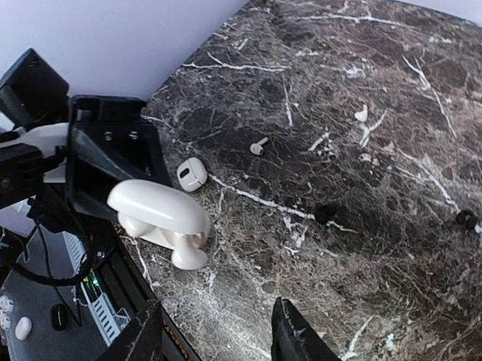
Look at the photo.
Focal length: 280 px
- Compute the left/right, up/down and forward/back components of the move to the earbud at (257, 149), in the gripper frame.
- It's 5.8 cm right, 5.4 cm down and 31.0 cm forward in the gripper's frame.
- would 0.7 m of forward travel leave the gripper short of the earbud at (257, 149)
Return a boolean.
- False
